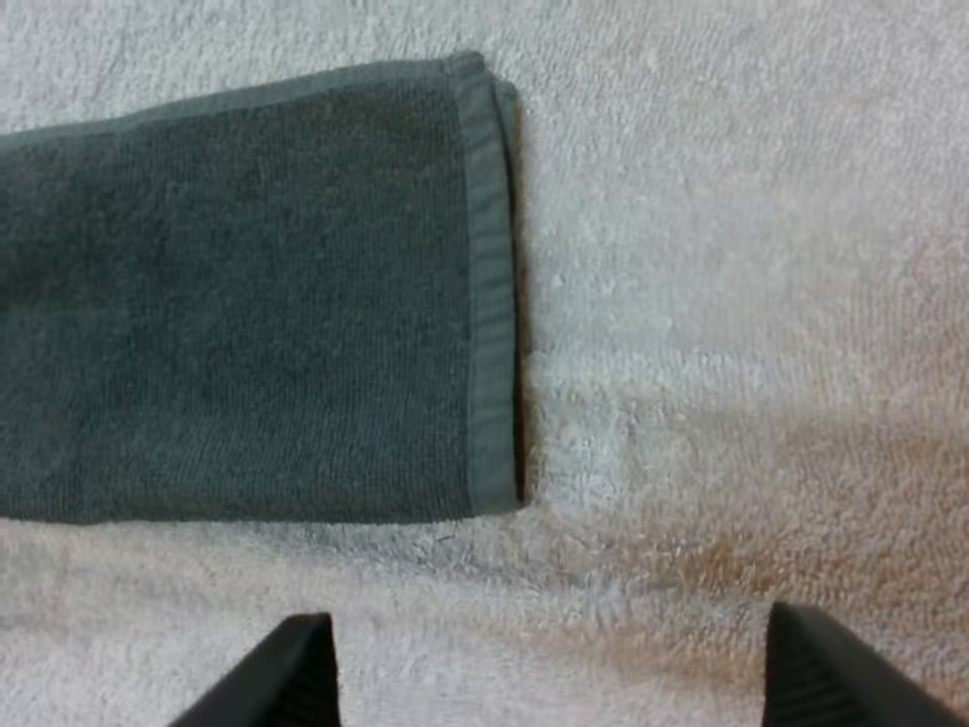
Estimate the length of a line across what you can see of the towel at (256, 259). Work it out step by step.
Actual span ≈ 15.4 cm
Opposite edges: (256, 87), (258, 518)
Apparent span = sqrt((258 - 256)^2 + (518 - 87)^2) = 431 px
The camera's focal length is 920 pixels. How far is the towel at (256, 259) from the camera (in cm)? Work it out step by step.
Depth = focal length * actual span / apparent span = 920 * 15.4 / 431 = 32.9 cm
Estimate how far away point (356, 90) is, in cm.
32.2
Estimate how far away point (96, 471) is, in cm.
32.7
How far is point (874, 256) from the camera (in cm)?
27.5
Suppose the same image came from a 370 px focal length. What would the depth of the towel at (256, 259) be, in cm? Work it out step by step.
Depth = focal length * actual span / apparent span = 370 * 15.4 / 431 = 13.2 cm
